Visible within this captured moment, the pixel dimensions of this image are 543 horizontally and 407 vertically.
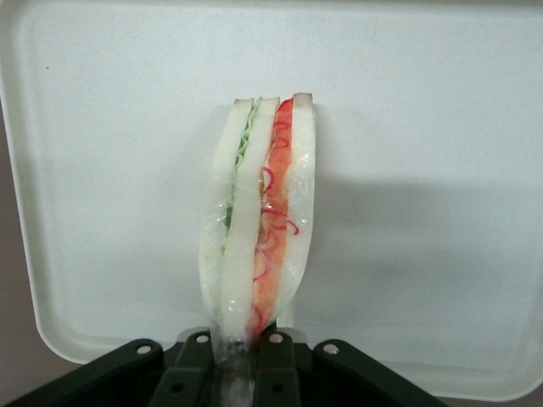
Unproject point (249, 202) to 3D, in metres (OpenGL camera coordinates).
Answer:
(-0.011, 0.002, -0.142)

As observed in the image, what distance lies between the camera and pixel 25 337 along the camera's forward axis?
0.270m

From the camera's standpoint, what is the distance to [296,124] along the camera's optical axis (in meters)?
0.172

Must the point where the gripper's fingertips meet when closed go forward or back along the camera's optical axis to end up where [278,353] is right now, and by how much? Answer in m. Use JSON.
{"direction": "back", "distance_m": 0.055}

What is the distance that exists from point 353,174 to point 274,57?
90 millimetres

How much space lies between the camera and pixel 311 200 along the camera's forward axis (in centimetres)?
14.6

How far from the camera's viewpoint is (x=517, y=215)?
0.217 m

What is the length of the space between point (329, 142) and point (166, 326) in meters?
0.186

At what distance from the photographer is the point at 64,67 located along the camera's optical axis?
0.699 ft

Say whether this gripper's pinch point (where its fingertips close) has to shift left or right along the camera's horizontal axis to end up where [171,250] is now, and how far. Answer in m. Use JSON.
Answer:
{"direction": "left", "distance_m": 0.063}

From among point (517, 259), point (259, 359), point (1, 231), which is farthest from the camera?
point (1, 231)

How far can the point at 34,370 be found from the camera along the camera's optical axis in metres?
0.278

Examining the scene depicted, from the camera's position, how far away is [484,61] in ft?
0.643

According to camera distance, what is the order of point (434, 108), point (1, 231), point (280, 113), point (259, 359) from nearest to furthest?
point (259, 359) → point (280, 113) → point (434, 108) → point (1, 231)

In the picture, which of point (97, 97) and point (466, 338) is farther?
point (466, 338)

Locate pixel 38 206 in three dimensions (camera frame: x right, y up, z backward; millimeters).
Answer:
(-171, 1, -237)

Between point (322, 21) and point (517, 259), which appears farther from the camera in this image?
point (517, 259)

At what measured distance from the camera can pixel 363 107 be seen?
0.207 m

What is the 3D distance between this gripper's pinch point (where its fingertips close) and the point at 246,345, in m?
0.044

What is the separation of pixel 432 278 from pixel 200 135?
0.620 ft

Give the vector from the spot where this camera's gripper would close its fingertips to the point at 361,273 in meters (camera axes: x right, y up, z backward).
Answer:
(0.074, 0.006, -0.071)

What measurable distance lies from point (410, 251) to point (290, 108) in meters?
0.130

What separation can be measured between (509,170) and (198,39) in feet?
0.704

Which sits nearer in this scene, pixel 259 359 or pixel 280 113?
pixel 259 359

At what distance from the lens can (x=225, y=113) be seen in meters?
0.214

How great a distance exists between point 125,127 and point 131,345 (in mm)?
158

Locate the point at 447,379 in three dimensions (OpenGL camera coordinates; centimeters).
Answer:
(13.2, -13.1, -24.9)
